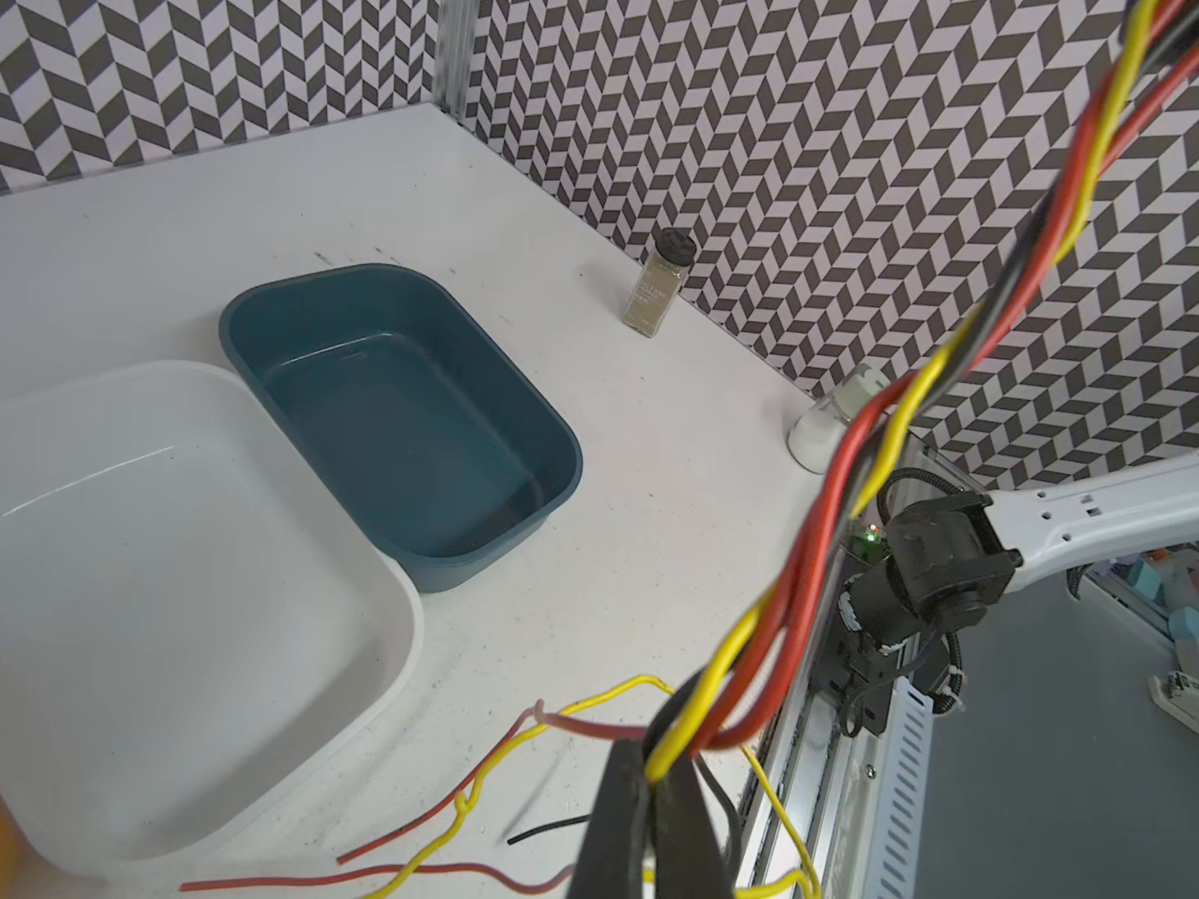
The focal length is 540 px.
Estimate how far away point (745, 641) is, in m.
0.086
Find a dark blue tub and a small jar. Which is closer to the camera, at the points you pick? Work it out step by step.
Dark blue tub: at (431, 437), depth ≈ 47.8 cm
Small jar: at (671, 259), depth ≈ 58.7 cm
Compare the depths: 47.8 < 58.7
Answer: dark blue tub
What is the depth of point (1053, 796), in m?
0.484
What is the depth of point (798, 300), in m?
0.708
